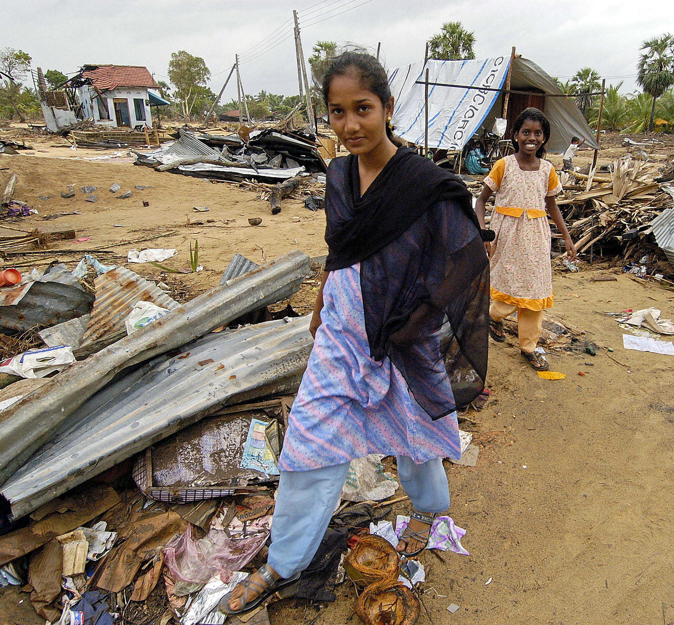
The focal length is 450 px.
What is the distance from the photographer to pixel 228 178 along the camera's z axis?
41.8 feet

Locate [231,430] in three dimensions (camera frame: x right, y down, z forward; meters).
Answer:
(-0.51, 0.57, 2.18)

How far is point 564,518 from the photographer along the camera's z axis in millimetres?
2064

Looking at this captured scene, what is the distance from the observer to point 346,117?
1314 millimetres

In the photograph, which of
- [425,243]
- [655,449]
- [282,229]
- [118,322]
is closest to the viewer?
[425,243]

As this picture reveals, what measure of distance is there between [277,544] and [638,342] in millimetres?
3398

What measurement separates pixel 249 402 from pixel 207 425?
24cm

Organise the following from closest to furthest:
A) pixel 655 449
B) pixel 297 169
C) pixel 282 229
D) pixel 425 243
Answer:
pixel 425 243 < pixel 655 449 < pixel 282 229 < pixel 297 169

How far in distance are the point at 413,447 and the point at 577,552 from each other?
1018mm

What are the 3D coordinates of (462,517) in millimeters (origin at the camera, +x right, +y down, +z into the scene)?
(577, 941, 2088)

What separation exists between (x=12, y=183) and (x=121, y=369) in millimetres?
9799

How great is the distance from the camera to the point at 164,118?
39312 mm

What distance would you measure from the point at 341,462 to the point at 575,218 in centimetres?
642

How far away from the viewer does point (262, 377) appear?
229 centimetres

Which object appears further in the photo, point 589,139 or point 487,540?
point 589,139

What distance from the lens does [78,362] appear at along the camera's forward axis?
2.13 meters

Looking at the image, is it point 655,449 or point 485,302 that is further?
point 655,449

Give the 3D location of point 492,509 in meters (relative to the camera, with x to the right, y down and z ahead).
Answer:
(0.73, 0.92, 2.13)

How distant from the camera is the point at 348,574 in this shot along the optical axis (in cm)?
173

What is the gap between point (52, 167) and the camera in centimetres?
1134

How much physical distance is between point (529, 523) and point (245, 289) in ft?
6.37

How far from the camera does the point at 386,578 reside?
65.0 inches

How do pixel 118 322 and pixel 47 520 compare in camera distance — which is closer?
pixel 47 520
